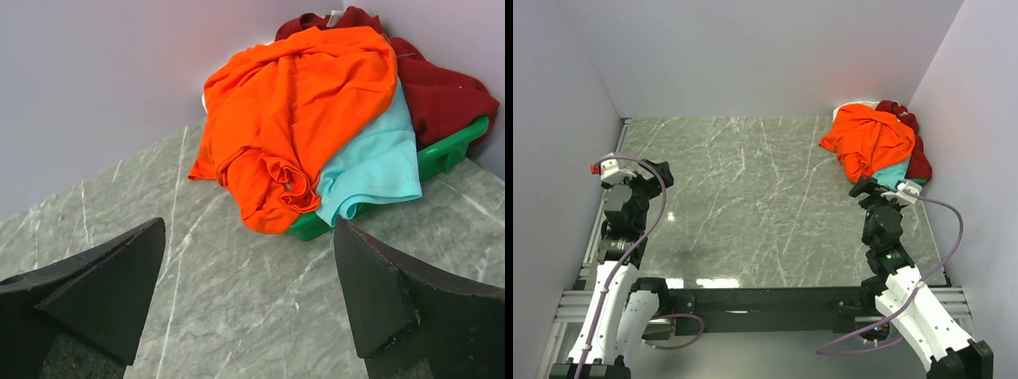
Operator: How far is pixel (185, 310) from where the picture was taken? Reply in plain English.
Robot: 371 millimeters from the camera.
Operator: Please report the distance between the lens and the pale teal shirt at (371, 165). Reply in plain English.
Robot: The pale teal shirt at (371, 165) sits about 309 millimeters away.
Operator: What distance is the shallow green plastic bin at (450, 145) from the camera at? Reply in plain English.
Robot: 321 millimeters, roughly.
